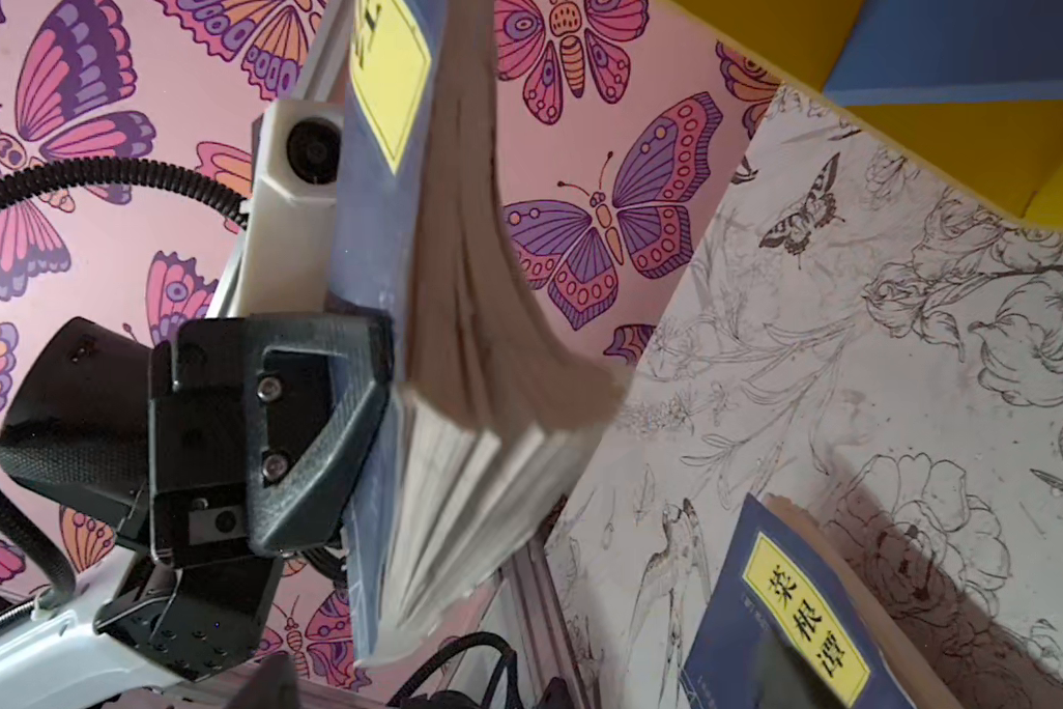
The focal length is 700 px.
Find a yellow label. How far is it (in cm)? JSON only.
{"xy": [782, 585], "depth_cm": 37.1}
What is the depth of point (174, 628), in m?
0.305
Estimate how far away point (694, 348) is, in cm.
61.8
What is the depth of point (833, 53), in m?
0.316
